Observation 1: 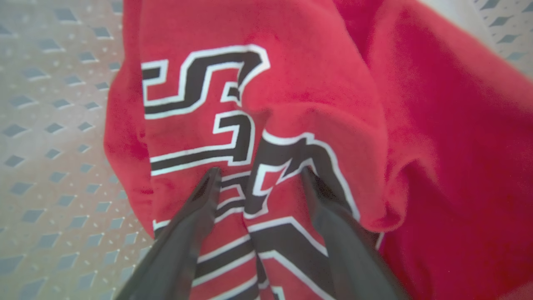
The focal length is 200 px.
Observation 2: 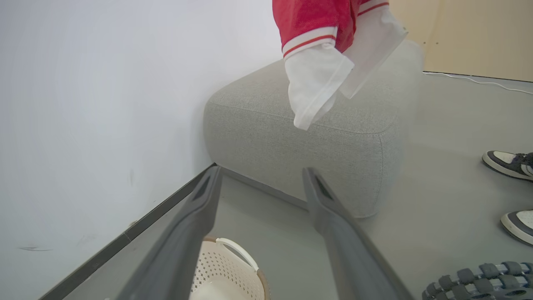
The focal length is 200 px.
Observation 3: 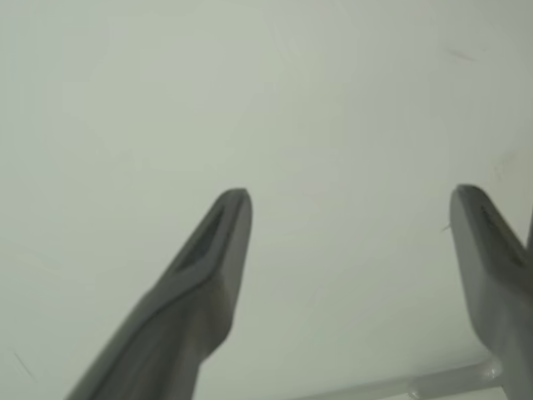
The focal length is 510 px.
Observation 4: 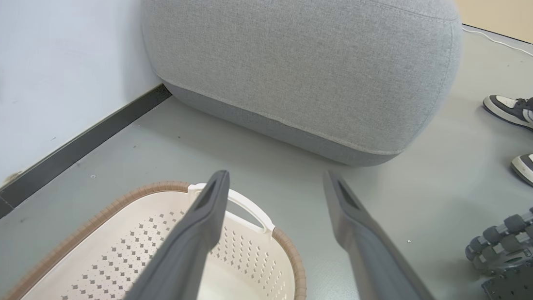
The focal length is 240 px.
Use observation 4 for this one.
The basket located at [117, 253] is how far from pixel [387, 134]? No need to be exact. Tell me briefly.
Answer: Straight line: 40cm.
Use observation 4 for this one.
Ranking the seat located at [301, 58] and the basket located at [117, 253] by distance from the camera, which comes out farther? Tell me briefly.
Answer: The seat lies farther out.
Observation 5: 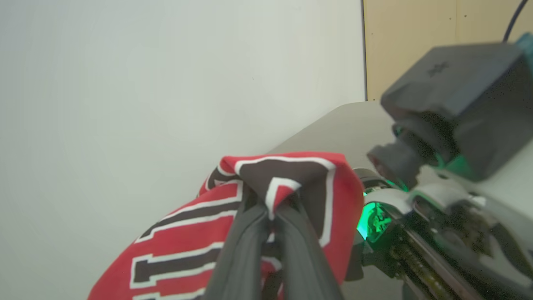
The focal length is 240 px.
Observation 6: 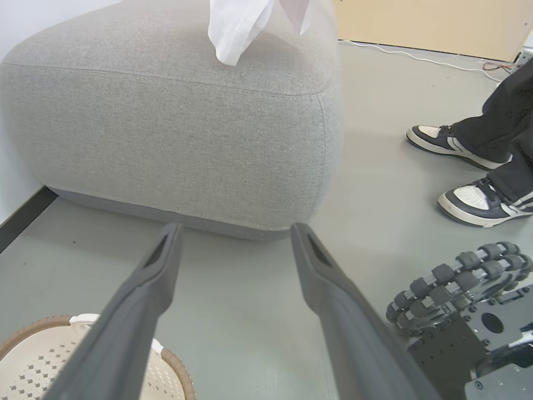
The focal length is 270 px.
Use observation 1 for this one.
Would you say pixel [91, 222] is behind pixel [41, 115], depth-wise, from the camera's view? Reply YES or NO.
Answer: YES
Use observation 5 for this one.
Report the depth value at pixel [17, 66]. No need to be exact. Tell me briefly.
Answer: 37cm from the camera.
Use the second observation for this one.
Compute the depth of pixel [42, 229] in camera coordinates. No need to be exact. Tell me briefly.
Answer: Depth: 43cm.
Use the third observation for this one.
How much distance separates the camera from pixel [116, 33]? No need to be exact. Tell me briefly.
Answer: Roughly 52cm.
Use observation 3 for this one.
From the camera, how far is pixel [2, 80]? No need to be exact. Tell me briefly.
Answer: 53cm, roughly.
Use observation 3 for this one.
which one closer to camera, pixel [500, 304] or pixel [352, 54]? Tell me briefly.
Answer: Pixel [500, 304] is nearer the lens.
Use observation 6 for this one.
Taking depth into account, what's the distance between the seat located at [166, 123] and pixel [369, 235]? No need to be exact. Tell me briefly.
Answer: roughly 48cm
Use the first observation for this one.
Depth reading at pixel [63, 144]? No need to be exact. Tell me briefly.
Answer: Estimated at 12cm.
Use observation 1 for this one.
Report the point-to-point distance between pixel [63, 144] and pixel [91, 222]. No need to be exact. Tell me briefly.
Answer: Close to 5cm.
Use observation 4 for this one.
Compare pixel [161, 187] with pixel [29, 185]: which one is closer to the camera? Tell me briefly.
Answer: Pretty sure it's pixel [161, 187].
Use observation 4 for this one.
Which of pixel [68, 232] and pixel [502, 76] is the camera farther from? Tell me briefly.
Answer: That's pixel [502, 76].
